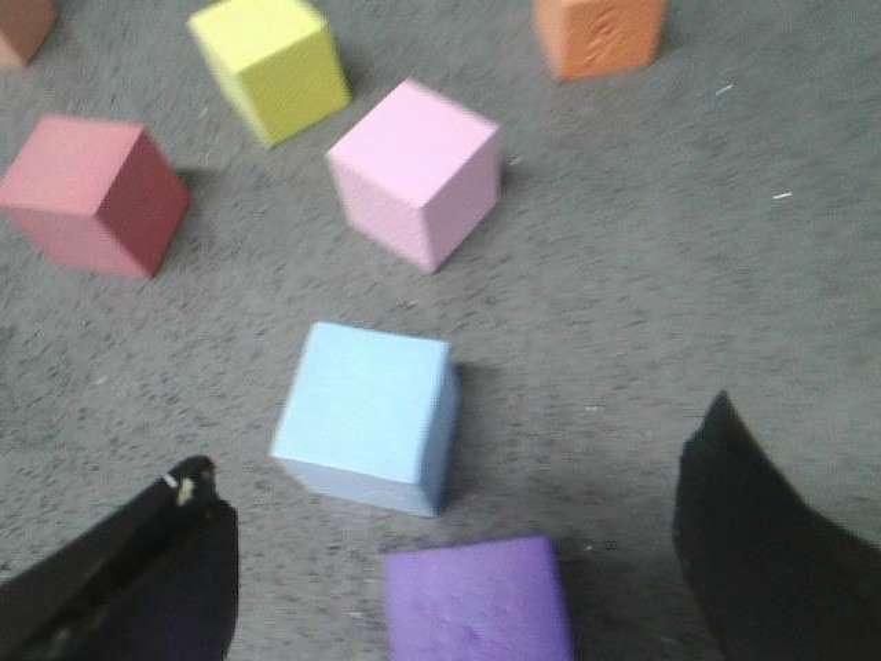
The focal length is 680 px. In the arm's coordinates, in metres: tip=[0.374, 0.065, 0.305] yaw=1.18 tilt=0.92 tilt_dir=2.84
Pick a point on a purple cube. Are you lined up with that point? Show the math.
Purple cube: at (482, 602)
Where the gripper would land if lowered vertically: (499, 616)
Error right in the image ≈ -0.006 m
Error up in the image ≈ 0.004 m
Image right, in the arm's axes = (cos(yaw), sin(yaw)) = (cos(1.18), sin(1.18)) = (0.381, 0.925)
Image up, in the arm's axes = (-sin(yaw), cos(yaw)) = (-0.925, 0.381)
Move = error right * image right + error up * image up = -0.006 * (0.381, 0.925) + 0.004 * (-0.925, 0.381) = (-0.006, -0.004) m
Goal = tip + move = (0.374, 0.065) + (-0.006, -0.004) = (0.368, 0.061) m
Length of the move = sqrt((-0.006)^2 + (-0.004)^2) = 0.007 m
Lined up (within 0.02 m)? 0.007 < 0.02, so yes
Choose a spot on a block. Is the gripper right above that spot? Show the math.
Block: at (415, 171)
Where the gripper would land if lowered vertically: (499, 616)
Error right in the image ≈ -0.028 m
Error up in the image ≈ 0.195 m
Image right, in the arm's axes = (cos(yaw), sin(yaw)) = (cos(1.18), sin(1.18)) = (0.381, 0.925)
Image up, in the arm's axes = (-sin(yaw), cos(yaw)) = (-0.925, 0.381)
Move = error right * image right + error up * image up = -0.028 * (0.381, 0.925) + 0.195 * (-0.925, 0.381) = (-0.191, 0.048) m
Goal = tip + move = (0.374, 0.065) + (-0.191, 0.048) = (0.183, 0.113) m
Length of the move = sqrt((-0.191)^2 + 0.048^2) = 0.197 m
Lined up (within 0.02 m)? 0.197 >= 0.02, so no
